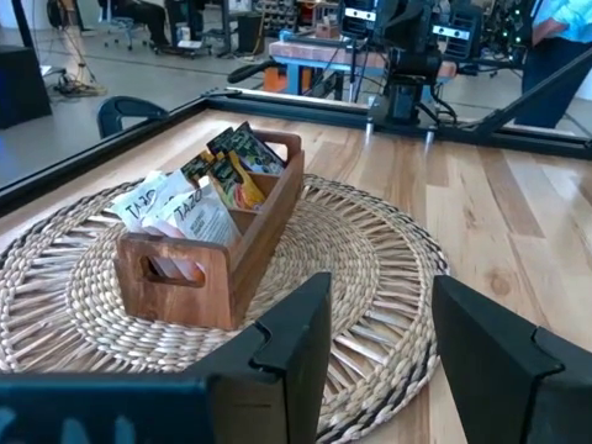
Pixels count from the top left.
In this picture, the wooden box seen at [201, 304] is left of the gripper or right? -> left
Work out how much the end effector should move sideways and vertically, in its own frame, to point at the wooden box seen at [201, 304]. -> 0.115 meters left and 0.087 meters down
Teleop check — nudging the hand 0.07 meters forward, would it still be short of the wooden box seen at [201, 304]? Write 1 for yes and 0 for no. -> 1
